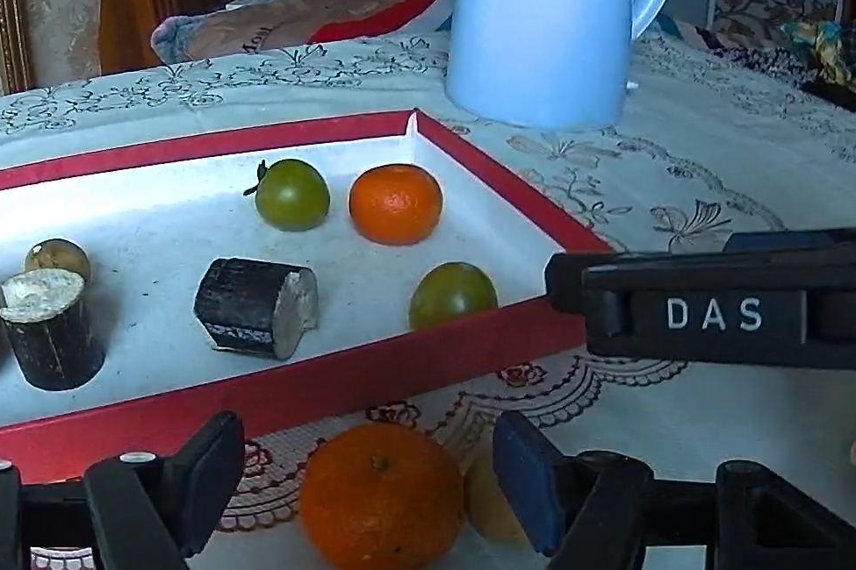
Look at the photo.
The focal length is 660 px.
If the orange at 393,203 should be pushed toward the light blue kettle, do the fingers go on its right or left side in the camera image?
left
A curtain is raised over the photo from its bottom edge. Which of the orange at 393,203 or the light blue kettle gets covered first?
the orange
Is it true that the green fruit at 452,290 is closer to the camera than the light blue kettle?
yes
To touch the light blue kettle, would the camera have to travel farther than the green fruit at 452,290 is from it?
yes
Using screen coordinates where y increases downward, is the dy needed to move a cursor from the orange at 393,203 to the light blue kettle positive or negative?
negative
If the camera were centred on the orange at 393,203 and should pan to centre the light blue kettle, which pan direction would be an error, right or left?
left
